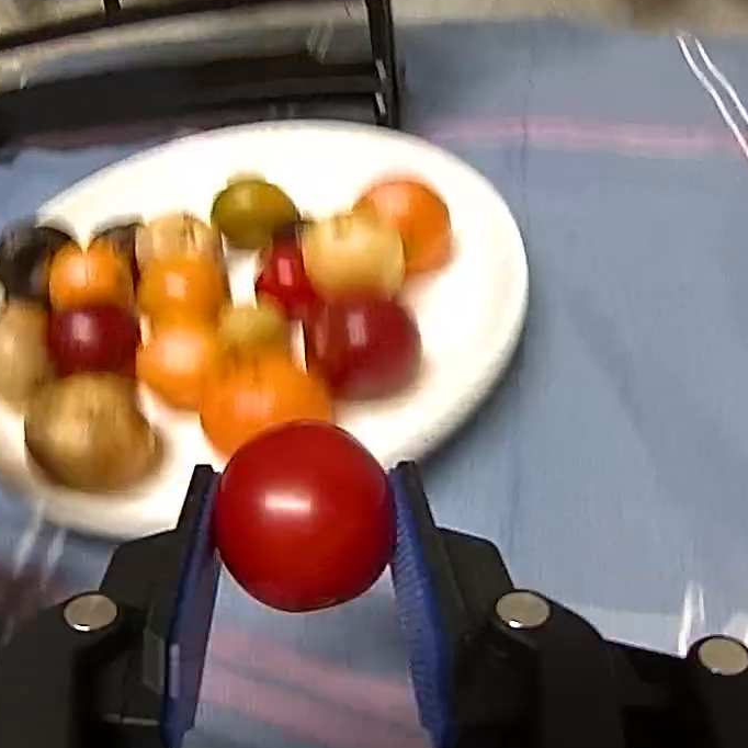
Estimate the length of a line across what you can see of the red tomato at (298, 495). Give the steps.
Actual size: about 3.2 cm
Endpoints: (284, 425), (321, 608)
Apparent size = sqrt((321 - 284)^2 + (608 - 425)^2) = 187 px
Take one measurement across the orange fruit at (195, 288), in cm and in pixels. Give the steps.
Actual size: about 3.8 cm
Endpoints: (138, 290), (228, 288)
Apparent size = sqrt((228 - 138)^2 + (290 - 288)^2) = 90 px
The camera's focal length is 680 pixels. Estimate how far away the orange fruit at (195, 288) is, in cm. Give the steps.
Depth = focal length * actual size / apparent size = 680 * 3.8 / 90 = 28.7 cm
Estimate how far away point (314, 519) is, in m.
0.103
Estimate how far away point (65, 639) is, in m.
0.070
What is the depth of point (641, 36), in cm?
45.6
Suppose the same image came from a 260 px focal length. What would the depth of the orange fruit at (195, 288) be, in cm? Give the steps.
Depth = focal length * actual size / apparent size = 260 * 3.8 / 90 = 11.0 cm
